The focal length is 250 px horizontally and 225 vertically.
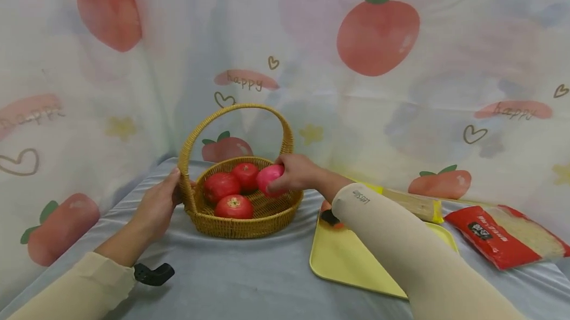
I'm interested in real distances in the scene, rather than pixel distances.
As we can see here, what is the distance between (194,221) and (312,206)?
0.29 metres

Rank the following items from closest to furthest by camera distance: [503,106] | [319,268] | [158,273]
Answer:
[158,273] < [319,268] < [503,106]

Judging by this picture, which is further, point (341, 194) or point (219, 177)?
point (219, 177)

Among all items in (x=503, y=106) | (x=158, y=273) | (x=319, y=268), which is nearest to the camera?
(x=158, y=273)

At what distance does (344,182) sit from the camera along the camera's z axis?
423mm

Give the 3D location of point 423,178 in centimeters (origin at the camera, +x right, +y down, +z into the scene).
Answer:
(37.6, 5.5, 68.0)

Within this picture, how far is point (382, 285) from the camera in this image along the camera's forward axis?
45.2 centimetres

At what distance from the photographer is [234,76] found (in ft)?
1.94

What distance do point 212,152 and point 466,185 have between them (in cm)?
71.3

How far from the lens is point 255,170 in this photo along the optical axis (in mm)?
639

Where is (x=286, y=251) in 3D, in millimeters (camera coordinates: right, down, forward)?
(4, 207, 503)

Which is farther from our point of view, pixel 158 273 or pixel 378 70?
pixel 378 70

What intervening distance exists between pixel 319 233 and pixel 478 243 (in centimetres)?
33.8

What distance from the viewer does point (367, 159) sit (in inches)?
26.44

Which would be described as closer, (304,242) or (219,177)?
(304,242)

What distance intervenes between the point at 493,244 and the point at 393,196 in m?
0.22

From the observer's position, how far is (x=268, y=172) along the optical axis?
535mm

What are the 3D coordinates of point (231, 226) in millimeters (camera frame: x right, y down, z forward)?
(-106, 147, 496)

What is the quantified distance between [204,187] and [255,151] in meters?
0.19

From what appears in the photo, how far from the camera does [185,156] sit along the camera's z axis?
42.2 centimetres

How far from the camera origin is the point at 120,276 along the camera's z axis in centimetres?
34.2

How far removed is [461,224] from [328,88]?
468mm

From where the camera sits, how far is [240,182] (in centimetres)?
60.3
